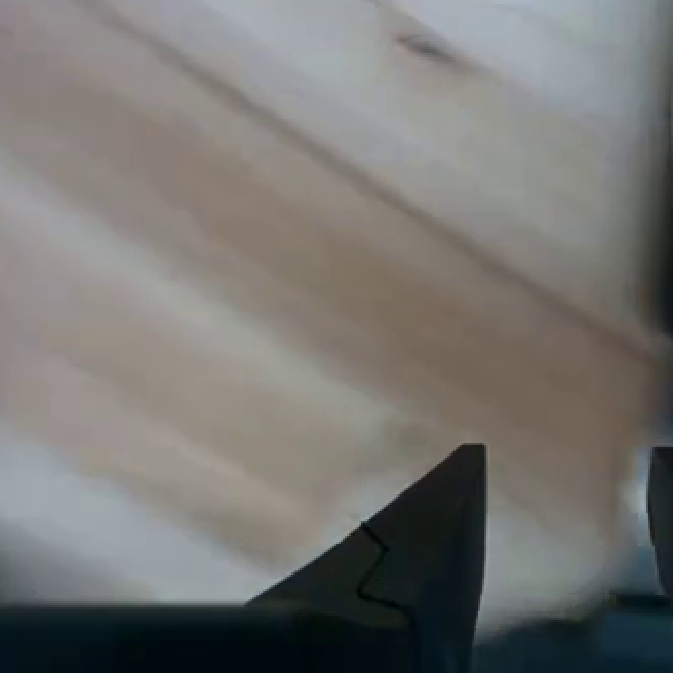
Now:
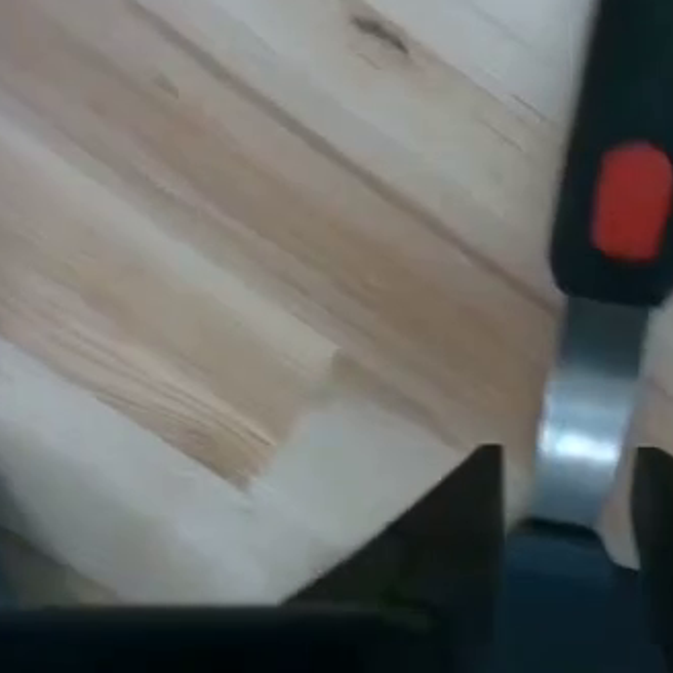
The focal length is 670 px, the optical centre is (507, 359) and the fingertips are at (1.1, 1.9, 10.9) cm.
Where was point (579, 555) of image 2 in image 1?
[660, 629]
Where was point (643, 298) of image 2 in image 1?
out of view
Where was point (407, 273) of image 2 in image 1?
[467, 323]
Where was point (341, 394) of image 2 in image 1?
[390, 465]
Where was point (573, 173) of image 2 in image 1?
out of view
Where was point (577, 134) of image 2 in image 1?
out of view
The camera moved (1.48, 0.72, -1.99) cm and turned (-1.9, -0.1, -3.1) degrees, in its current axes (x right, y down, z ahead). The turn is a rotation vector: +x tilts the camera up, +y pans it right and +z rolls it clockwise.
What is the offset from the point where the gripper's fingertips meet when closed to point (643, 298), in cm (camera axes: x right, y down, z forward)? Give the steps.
In image 1: out of view, so can't triangulate
Depth ≈ 11.9 cm
Right of the camera = (x - centre x) × depth / focal length = (643 - 507) × 11.9 / 670 = 2.4 cm
Down from the camera = (y - centre y) × depth / focal length = (298 - 359) × 11.9 / 670 = -1.1 cm
From the fingertips = (right, down, depth) - fingertips = (2.4, -1.1, 11.9) - (1.1, 1.9, 10.9) = (1.3, -3.0, 1.0) cm
Would closing now pinch that exact spot? no
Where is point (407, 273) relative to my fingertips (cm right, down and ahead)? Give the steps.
In image 1: (467, 323)
Lens distortion: small
Corrected for the turn = (467, 323) rotated by (1.9, 0.1, 3.1) degrees = (471, 299)
Parallax in x = 471 - 407 = 64 px
Pixels from centre = 471 - 507 = -36 px
Depth = (focal length × move right - pixels from centre × move ahead) / parallax = (670 × 1.48 - (-36) × (-1.99)) / 64 = (991.6 - 71.64) / 64 = 919.96 / 64 = 14.4 cm
Right of the camera = (x - centre x) × depth / focal length = (407 - 507) × 14.4 / 670 = -2.1 cm
Down from the camera = (y - centre y) × depth / focal length = (273 - 359) × 14.4 / 670 = -1.8 cm
From the fingertips = (right, down, depth) - fingertips = (-2.1, -1.8, 14.4) - (1.1, 1.9, 10.9) = (-3.2, -3.7, 3.5) cm
Would closing now pinch that exact spot? no
